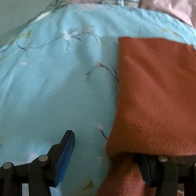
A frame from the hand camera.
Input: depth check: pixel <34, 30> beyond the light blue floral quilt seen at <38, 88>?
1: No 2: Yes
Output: 2
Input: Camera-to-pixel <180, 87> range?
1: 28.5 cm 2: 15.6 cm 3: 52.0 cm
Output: 2
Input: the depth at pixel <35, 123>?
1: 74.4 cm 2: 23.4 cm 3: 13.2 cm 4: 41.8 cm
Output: 3
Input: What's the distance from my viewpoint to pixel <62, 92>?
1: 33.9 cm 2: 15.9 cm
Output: 2
